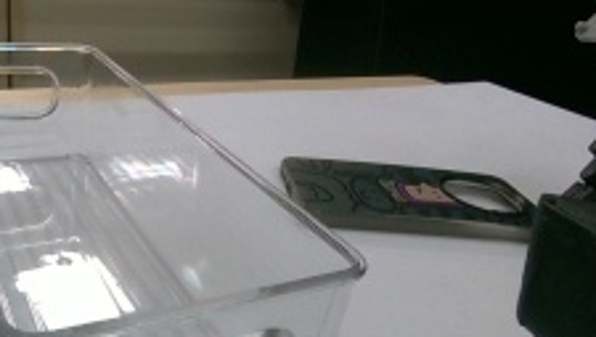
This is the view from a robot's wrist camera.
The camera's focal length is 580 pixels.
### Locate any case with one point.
(390, 195)

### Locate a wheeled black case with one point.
I don't see any wheeled black case in this image.

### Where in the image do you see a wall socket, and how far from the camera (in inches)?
There isn't a wall socket in this view.

